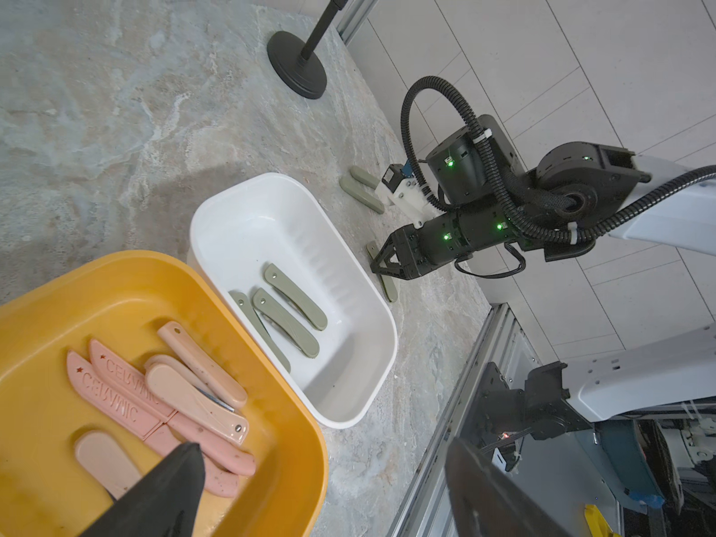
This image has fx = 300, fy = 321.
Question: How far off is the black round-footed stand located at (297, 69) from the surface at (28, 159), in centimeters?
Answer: Around 38.8 cm.

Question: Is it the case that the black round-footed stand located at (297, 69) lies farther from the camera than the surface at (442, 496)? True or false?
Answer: true

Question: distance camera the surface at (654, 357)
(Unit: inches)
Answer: Close to 14.7 in.

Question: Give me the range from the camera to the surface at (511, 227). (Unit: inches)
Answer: That's 12.4 in.

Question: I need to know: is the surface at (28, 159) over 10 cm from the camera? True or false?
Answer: true

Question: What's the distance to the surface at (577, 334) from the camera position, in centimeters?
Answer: Looks like 70.2 cm.

